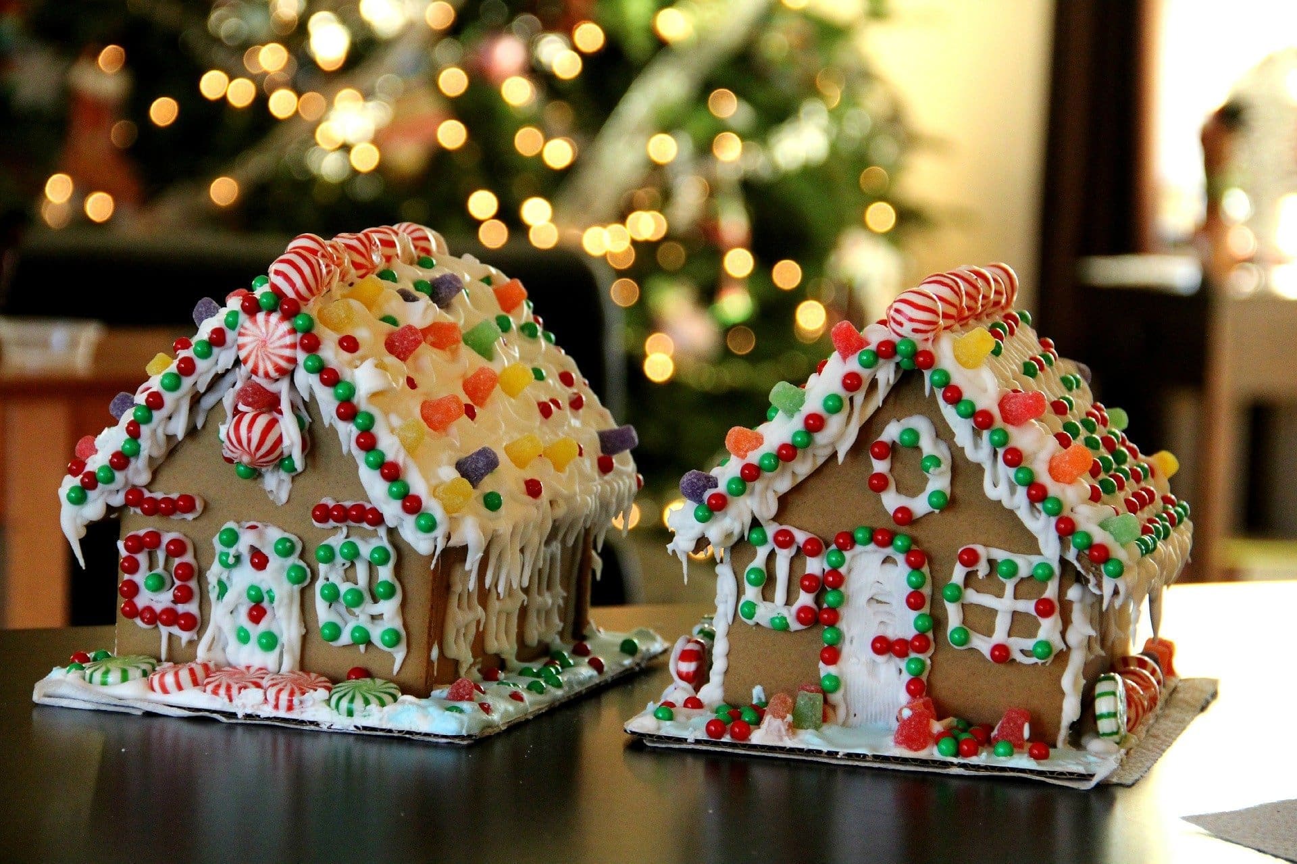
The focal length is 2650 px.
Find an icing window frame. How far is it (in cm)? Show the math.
Position in the image: (1005, 606)
Endpoints: (956, 565), (1062, 650)
Size in the image = √((1062 − 956)² + (650 − 565)²) = 136 px
Actual size ≈ 4.8 cm
Depth = focal length × actual size ÷ size in the image = 2650 × 4.8 ÷ 136 = 93.5 cm
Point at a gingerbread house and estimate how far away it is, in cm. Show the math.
Position in the image: (358, 504)
Endpoints: (78, 555), (633, 431)
Size in the image = √((633 − 78)² + (555 − 431)²) = 569 px
Actual size ≈ 21.0 cm
Depth = focal length × actual size ÷ size in the image = 2650 × 21.0 ÷ 569 = 97.8 cm
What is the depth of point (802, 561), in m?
0.941
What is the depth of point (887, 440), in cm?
92.6
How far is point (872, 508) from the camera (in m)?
0.935
